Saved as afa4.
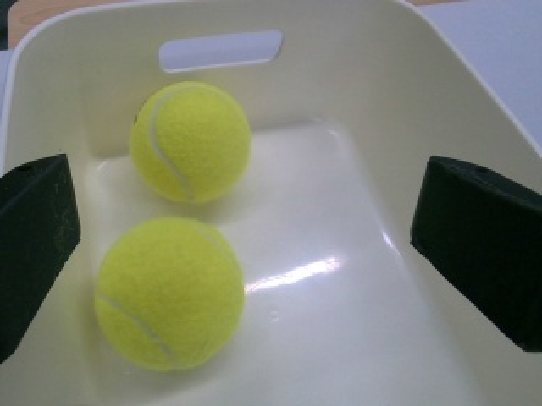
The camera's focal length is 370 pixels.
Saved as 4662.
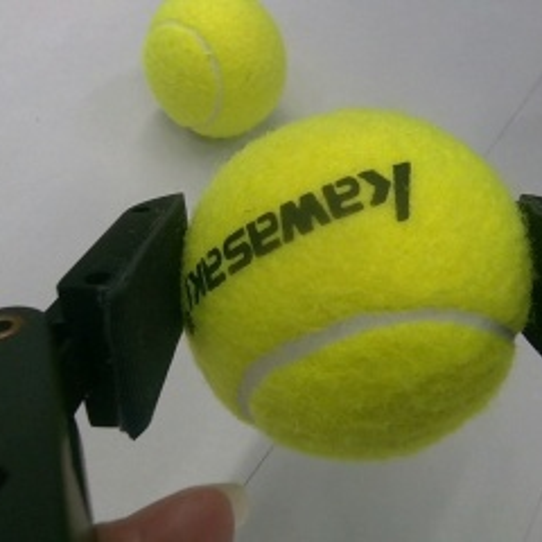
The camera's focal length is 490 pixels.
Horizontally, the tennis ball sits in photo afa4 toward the left.
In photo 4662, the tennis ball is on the right.
